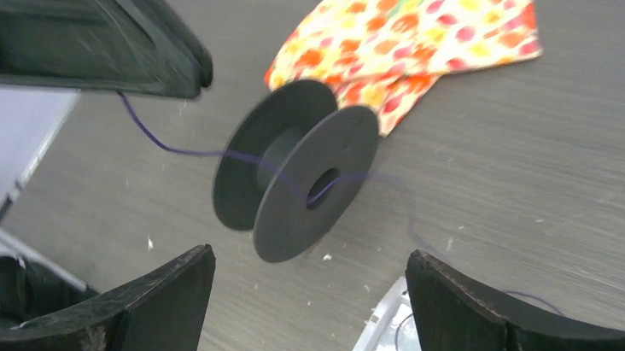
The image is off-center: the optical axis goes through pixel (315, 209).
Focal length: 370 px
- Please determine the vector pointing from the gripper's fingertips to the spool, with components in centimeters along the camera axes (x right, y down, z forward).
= (0.1, -7.8, 17.2)
